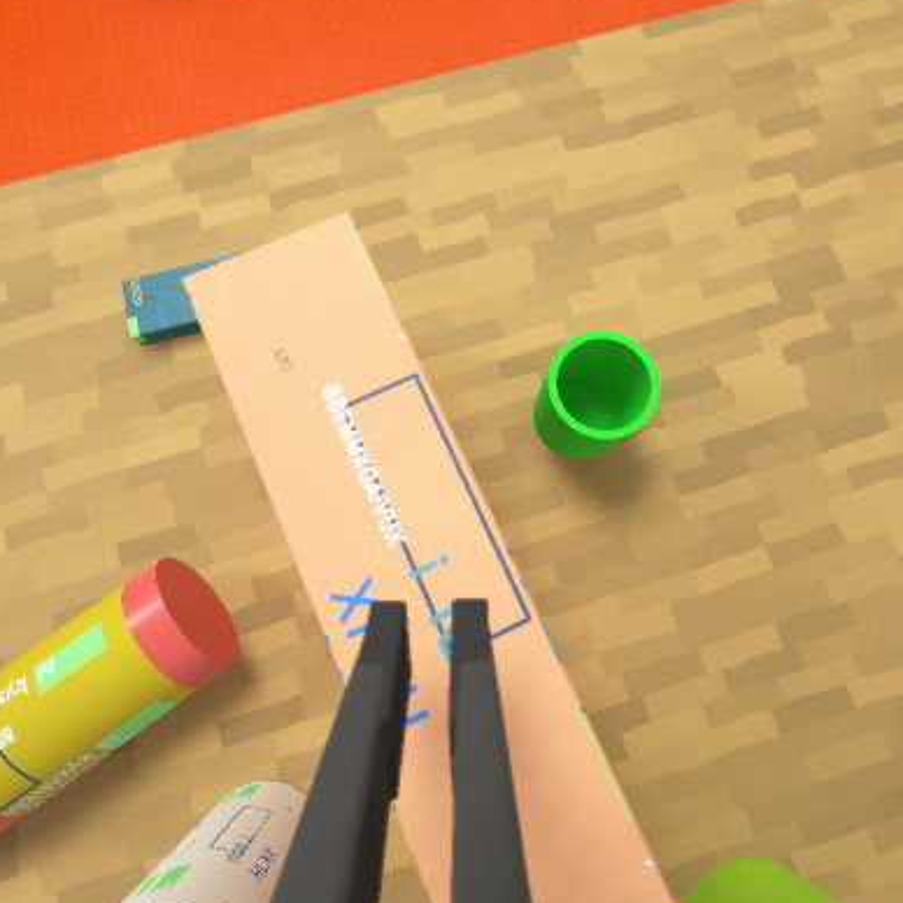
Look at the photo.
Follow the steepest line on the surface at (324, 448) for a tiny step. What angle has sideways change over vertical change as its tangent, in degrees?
90 degrees
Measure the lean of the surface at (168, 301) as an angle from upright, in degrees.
90 degrees
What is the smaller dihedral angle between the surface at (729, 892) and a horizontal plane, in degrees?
83 degrees
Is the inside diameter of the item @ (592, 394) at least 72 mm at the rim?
no
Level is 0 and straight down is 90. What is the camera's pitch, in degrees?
81 degrees
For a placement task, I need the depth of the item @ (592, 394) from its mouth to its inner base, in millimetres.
56 mm
